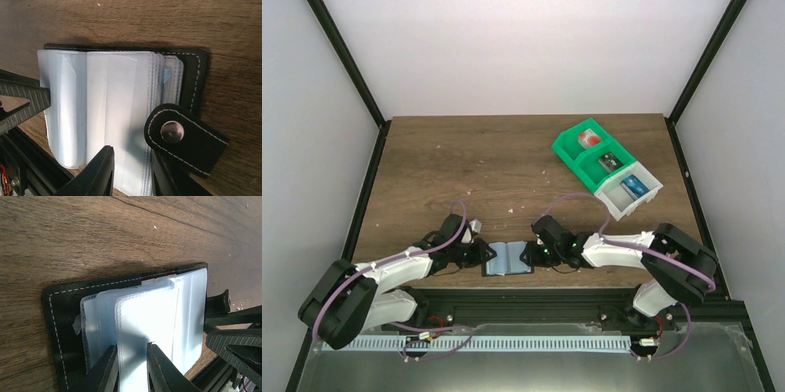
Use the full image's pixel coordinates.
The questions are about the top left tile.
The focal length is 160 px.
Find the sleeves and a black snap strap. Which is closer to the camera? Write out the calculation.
Sleeves: at (118, 98), depth ≈ 10.0 cm
Black snap strap: at (184, 138), depth ≈ 6.9 cm
Compare the depths: 6.9 < 10.0
Closer to the camera: black snap strap
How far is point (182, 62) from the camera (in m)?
0.084
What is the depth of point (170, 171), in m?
0.064
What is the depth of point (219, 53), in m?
0.077
